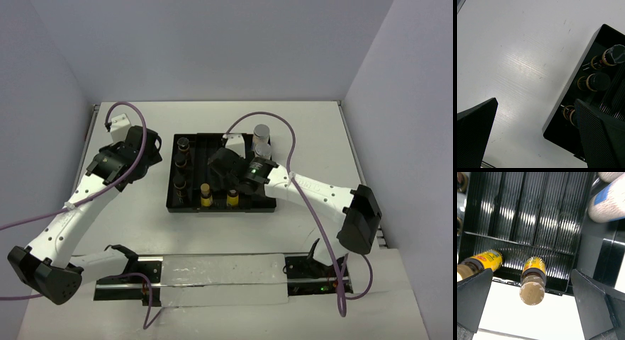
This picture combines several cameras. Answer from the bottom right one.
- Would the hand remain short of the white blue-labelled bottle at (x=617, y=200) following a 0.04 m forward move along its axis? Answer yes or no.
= yes
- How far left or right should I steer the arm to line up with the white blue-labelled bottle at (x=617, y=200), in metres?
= 0.111 right
